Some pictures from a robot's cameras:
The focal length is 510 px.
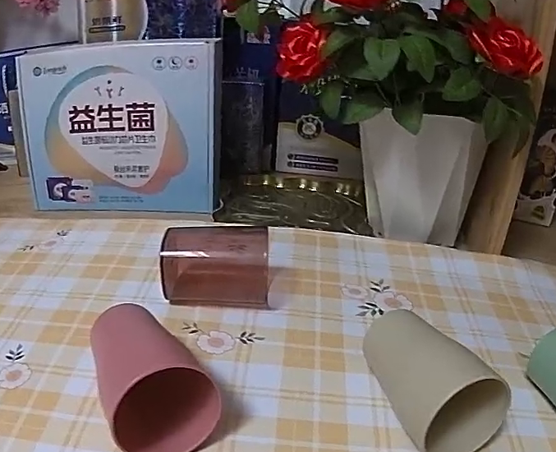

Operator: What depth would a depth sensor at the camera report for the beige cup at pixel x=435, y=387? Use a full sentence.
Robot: The depth at the beige cup at pixel x=435, y=387 is 28.4 centimetres.
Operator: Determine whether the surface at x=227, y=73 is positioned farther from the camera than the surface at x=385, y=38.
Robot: yes
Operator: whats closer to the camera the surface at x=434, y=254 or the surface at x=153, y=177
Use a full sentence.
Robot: Depth-wise, of the surface at x=434, y=254 and the surface at x=153, y=177, the nearer is the surface at x=434, y=254.
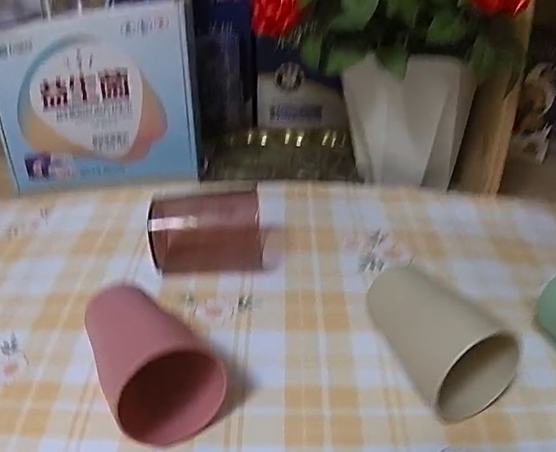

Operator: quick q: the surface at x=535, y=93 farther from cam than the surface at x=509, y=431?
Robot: yes
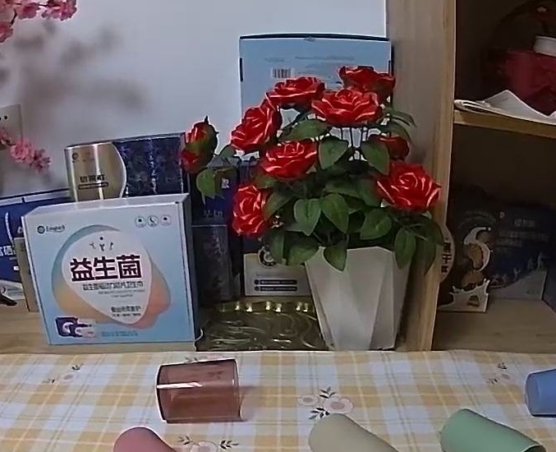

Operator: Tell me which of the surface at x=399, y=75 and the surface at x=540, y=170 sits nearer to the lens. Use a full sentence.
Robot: Of the surface at x=399, y=75 and the surface at x=540, y=170, the lower depth value goes to the surface at x=399, y=75.
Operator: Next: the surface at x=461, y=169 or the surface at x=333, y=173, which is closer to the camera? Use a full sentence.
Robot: Of the surface at x=461, y=169 and the surface at x=333, y=173, the one in front from the camera's view is the surface at x=333, y=173.
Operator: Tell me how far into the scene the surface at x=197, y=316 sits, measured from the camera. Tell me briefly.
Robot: The surface at x=197, y=316 sits 82.6 centimetres from the camera.
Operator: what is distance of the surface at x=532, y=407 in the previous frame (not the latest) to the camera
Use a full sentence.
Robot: Measured from the camera, the surface at x=532, y=407 in the previous frame (not the latest) is 31.0 centimetres away.
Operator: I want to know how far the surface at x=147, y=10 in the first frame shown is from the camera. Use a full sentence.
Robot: Seen from the camera, the surface at x=147, y=10 in the first frame shown lies at a depth of 68.3 centimetres.
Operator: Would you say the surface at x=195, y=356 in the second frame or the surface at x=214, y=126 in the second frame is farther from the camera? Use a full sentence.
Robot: Of the surface at x=195, y=356 in the second frame and the surface at x=214, y=126 in the second frame, the camera is farther from the surface at x=214, y=126 in the second frame.
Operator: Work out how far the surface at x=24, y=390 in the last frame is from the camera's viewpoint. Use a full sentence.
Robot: The distance between the camera and the surface at x=24, y=390 in the last frame comes out to 62.3 centimetres.
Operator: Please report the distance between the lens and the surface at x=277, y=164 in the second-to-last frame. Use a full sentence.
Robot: The camera is separated from the surface at x=277, y=164 in the second-to-last frame by 70.4 centimetres.
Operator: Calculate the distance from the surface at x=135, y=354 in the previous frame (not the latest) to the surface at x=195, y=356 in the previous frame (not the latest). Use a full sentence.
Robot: The vector from the surface at x=135, y=354 in the previous frame (not the latest) to the surface at x=195, y=356 in the previous frame (not the latest) has a length of 5.4 centimetres.
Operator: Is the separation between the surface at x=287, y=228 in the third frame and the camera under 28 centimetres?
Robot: no
